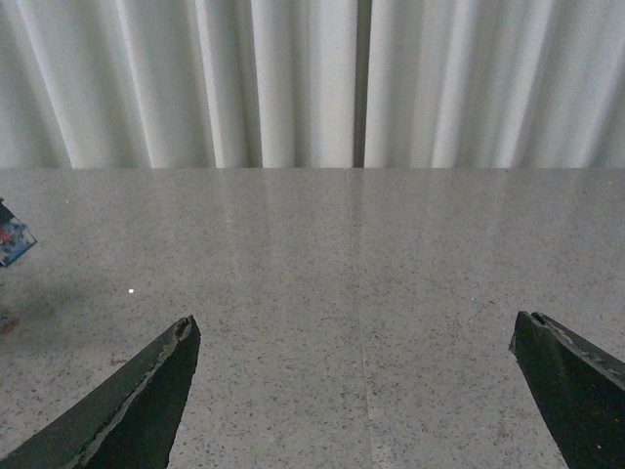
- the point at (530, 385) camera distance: 94 millimeters
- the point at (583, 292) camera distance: 367 millimeters
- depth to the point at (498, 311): 346 millimeters
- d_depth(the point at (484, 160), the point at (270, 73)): 93 millimeters
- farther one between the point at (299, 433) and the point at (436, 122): the point at (436, 122)
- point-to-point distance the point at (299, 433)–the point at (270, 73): 528 millimeters
